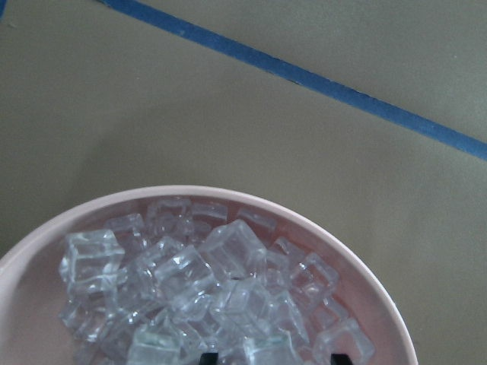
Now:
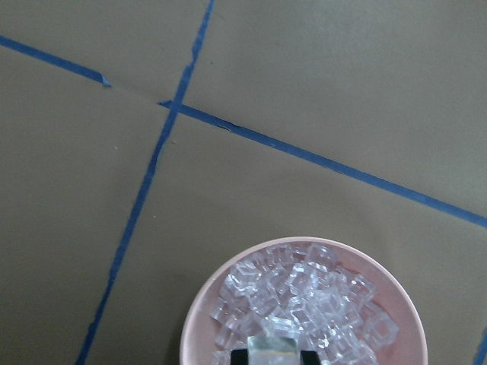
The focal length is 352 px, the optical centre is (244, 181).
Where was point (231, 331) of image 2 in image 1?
[97, 346]
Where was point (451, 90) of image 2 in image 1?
out of view
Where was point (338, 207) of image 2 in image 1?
[289, 140]
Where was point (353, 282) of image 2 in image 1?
[302, 266]
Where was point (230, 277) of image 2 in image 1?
[66, 259]
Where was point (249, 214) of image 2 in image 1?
[143, 151]
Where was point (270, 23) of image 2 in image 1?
out of view
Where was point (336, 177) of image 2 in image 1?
[288, 90]
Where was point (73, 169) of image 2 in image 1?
out of view
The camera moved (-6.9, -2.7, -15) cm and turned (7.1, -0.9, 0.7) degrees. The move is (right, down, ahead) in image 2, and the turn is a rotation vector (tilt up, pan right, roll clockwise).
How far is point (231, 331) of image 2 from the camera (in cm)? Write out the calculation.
Match in image 1: (97, 346)
Lens distortion: small
Corrected for the turn = (97, 346) rotated by (-7.1, 0.9, -0.7) degrees = (96, 403)
Parallax in x = 96 - 231 = -135 px
Pixels from centre = 96 - 244 = -148 px
Depth = (focal length * move right - pixels from centre * move ahead) / parallax = (352 * (-6.9) - (-148) * (-15)) / (-135) = (-2428.8 - 2220) / (-135) = -4648.8 / (-135) = 34.4 cm
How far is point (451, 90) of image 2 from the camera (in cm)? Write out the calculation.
Match in image 1: out of view, so can't triangulate
Depth by eye ≈ 38.0 cm
